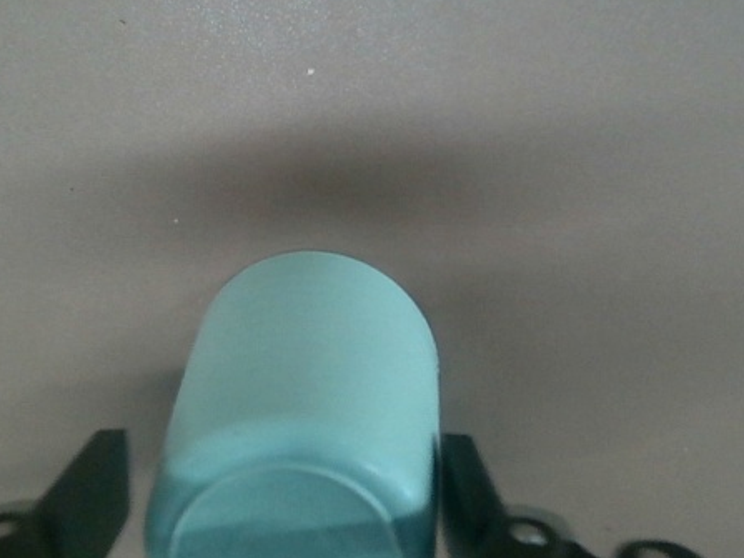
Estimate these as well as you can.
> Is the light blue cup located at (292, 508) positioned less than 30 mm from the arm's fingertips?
Nope.
